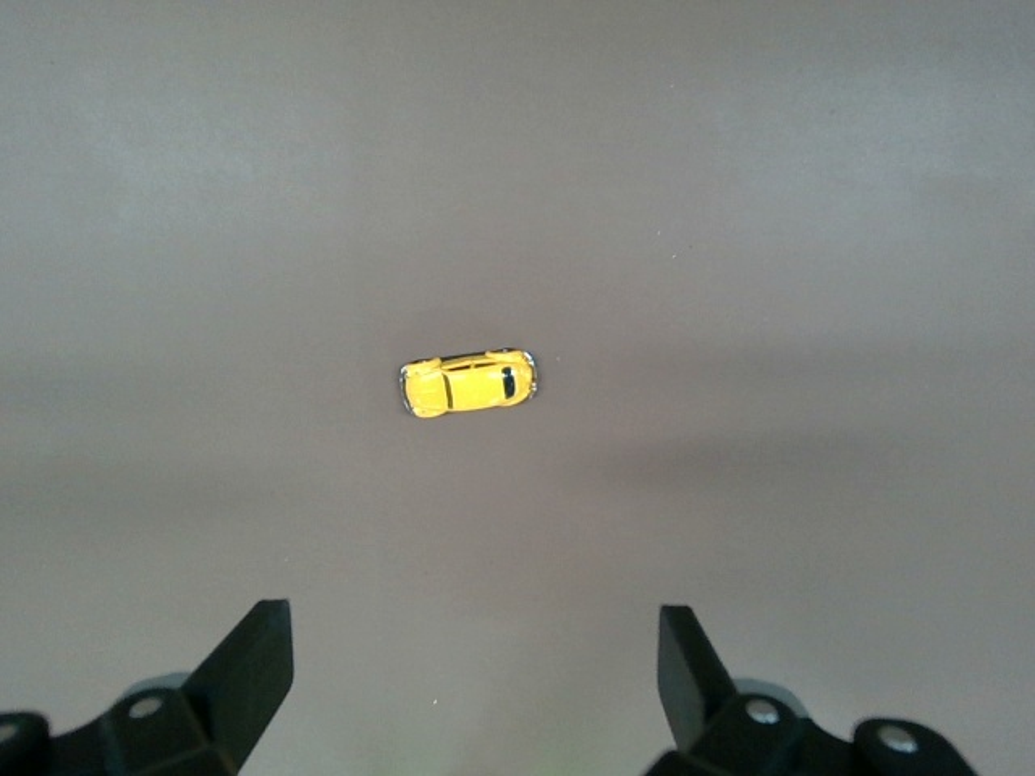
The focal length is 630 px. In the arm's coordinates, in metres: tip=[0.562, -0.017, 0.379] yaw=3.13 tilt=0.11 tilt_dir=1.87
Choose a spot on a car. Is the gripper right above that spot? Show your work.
Car: pixel (466, 387)
Spot straight below the gripper: (489, 370)
Offset right in the picture ≈ -0.018 m
Offset up in the picture ≈ -0.013 m
Picture right, in the arm's axes = (cos(yaw), sin(yaw)) = (cos(3.13), sin(3.13)) = (-1.000, 0.012)
Picture up, in the arm's axes = (-sin(yaw), cos(yaw)) = (-0.012, -1.000)
Move = offset right * picture right + offset up * picture up = -0.018 * (-1.000, 0.012) + (-0.013) * (-0.012, -1.000) = (0.018, 0.013) m
Goal = tip + move = (0.562, -0.017) + (0.018, 0.013) = (0.580, -0.004) m
Distance to move = sqrt(0.018^2 + 0.013^2) = 0.022 m
Lined up (within 0.02 m)? 0.022 >= 0.02, so no
